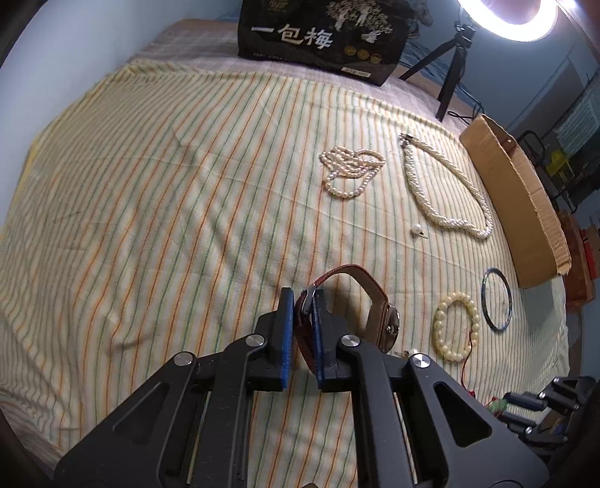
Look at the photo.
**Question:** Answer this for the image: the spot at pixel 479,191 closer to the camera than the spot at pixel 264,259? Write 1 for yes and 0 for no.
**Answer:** 0

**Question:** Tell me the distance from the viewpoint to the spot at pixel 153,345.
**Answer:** The camera is 10.1 cm from the spot at pixel 153,345.

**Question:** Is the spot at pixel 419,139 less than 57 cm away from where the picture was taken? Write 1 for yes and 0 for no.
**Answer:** 1

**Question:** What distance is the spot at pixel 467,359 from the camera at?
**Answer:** The camera is 14.0 cm from the spot at pixel 467,359.

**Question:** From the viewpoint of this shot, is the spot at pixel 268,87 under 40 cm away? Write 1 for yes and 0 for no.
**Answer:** 1

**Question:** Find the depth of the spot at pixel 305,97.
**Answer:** 21.8 cm.

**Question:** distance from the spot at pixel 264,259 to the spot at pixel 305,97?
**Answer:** Around 18.5 cm, point to point.

